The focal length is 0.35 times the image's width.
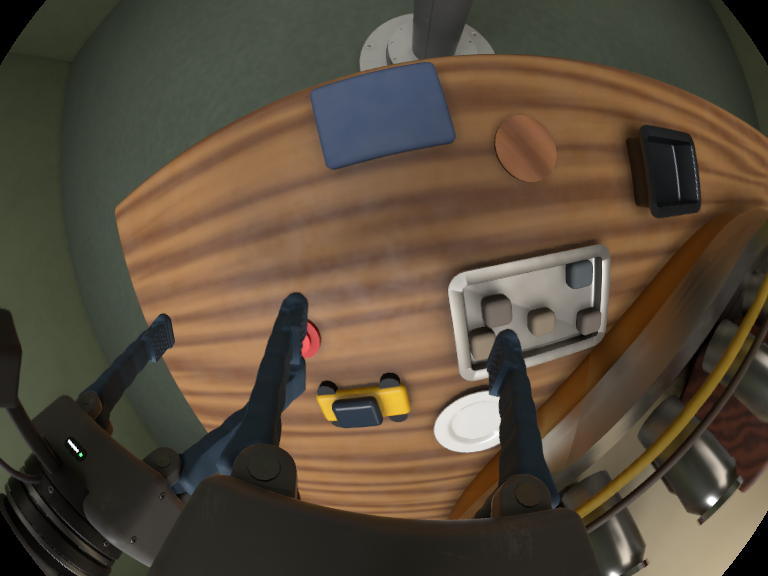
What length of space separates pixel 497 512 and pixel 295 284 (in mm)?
306

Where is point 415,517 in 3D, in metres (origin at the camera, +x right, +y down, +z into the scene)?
(0.077, 0.560, 0.481)

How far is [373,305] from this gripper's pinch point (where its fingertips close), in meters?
0.14

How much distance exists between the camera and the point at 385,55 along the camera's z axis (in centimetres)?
74.0

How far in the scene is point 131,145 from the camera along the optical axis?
0.91 m

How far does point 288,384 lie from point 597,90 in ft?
1.58

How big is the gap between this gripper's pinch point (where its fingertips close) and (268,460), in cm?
12.5

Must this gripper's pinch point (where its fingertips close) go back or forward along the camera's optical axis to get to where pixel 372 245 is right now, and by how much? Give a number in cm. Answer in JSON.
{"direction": "forward", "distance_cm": 12.1}

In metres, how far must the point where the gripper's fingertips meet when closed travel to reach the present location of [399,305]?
0.14

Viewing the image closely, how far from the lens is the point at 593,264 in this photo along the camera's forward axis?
0.903 ft

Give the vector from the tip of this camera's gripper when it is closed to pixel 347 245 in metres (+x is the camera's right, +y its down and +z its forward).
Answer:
(-0.053, -0.077, 0.123)

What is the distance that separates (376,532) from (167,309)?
0.48m

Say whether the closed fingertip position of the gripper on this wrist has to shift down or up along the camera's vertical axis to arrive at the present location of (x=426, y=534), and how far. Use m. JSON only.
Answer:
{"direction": "down", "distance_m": 0.021}

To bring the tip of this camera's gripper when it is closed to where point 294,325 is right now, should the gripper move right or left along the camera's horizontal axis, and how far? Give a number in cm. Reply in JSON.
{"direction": "left", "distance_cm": 5.9}

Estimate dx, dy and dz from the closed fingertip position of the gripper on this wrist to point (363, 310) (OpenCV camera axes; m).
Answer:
(-0.036, -0.003, 0.146)

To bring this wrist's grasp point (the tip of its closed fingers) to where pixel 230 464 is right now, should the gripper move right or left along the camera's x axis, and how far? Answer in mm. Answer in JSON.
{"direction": "left", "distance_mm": 56}

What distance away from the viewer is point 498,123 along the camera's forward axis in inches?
9.50

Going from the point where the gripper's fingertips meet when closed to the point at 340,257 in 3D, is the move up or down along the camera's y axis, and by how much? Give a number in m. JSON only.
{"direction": "up", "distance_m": 0.064}

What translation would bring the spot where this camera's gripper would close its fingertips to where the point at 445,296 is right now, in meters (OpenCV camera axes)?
(0.060, -0.020, 0.133)

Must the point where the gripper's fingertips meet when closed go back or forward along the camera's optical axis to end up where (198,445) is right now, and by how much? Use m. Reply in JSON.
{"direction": "back", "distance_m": 0.079}
